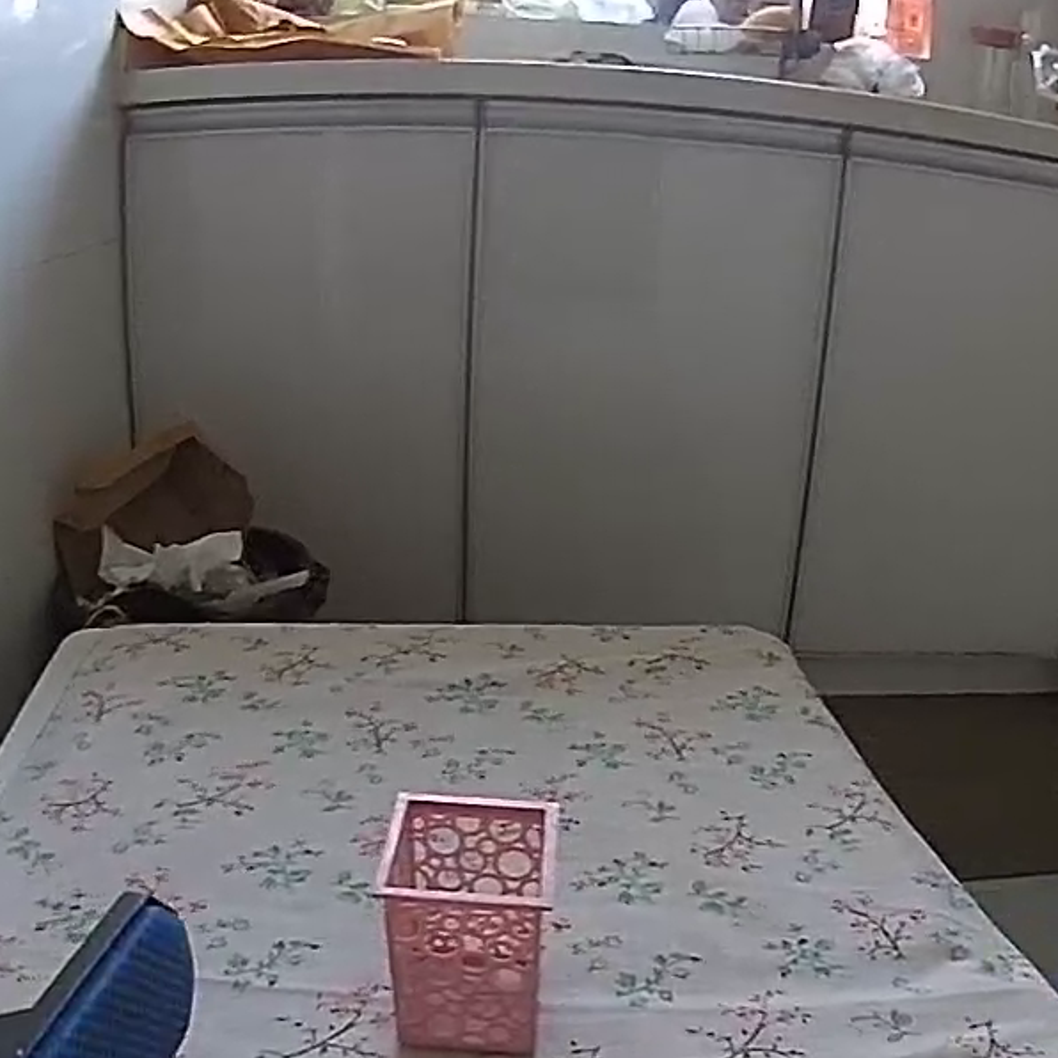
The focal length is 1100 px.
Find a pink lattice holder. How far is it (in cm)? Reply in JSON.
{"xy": [441, 909], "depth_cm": 44.6}
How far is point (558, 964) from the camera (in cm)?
54.4
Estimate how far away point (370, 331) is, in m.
1.142
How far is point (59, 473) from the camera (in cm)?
95.0
